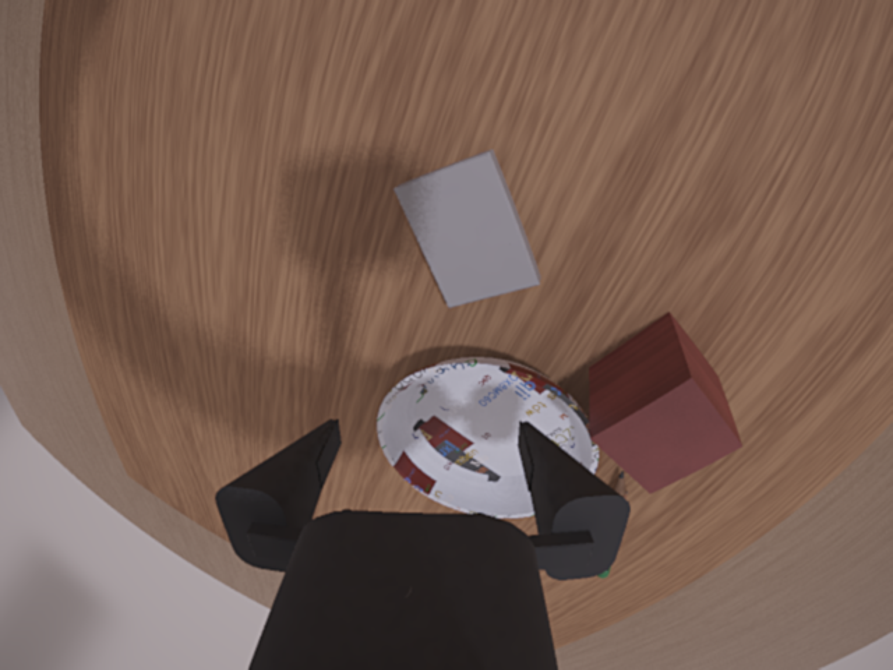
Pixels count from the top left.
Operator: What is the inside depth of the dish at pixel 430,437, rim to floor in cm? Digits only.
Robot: 2
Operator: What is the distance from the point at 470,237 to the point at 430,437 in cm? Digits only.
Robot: 12
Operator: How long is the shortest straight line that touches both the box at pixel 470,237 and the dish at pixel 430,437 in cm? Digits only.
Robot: 2
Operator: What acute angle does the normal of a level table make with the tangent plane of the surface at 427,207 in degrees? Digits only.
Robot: 90
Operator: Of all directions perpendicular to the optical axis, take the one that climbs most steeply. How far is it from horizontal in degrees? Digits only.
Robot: 36
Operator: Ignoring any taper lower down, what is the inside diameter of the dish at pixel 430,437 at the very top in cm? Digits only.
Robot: 10
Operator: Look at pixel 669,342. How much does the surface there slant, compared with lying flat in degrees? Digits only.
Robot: 90
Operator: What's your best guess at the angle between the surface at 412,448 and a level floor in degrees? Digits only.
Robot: 57
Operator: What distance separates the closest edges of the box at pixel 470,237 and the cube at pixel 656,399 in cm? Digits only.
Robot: 5
